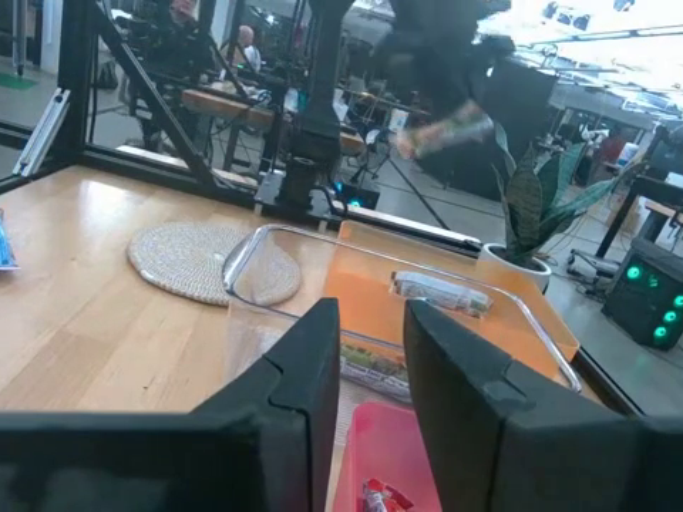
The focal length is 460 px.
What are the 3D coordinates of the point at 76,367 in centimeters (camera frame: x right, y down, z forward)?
(-18.3, 7.7, 30.7)

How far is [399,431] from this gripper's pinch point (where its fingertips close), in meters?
0.174

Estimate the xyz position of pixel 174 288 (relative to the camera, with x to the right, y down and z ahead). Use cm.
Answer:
(-15.9, 3.0, 43.0)

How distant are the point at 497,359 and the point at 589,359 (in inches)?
21.08

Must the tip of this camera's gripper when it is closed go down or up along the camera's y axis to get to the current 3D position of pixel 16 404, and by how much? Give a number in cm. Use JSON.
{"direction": "down", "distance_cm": 7.1}

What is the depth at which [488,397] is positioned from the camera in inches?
2.58

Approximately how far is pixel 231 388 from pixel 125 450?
3.3 cm

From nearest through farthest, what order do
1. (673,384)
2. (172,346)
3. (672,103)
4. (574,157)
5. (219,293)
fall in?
(172,346) → (219,293) → (574,157) → (673,384) → (672,103)

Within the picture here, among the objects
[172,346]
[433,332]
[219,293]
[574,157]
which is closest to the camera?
[433,332]

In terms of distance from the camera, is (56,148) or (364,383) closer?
(364,383)

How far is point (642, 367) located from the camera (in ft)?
8.307

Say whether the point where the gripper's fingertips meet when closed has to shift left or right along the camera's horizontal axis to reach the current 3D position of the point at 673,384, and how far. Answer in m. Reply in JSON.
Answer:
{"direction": "right", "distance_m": 1.733}

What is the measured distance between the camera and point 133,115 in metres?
0.754

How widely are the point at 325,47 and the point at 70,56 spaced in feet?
1.189

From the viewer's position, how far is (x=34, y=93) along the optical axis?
3729 millimetres

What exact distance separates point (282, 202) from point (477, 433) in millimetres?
665

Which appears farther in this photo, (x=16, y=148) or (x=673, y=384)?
(x=673, y=384)

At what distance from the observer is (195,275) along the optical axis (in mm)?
465

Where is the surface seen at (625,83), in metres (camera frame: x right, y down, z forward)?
(2.608, -1.591, 4.241)

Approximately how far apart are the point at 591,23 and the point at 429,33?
15.868 feet

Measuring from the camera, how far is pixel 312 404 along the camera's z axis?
0.205 ft

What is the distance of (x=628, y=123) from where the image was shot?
4029 mm

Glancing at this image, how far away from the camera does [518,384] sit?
6.8 centimetres

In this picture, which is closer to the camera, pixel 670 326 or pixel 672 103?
pixel 670 326

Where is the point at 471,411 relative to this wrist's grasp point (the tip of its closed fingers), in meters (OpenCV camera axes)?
(0.013, 0.006, -0.038)

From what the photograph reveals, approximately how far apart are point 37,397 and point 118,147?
0.593 metres

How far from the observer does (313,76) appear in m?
0.683
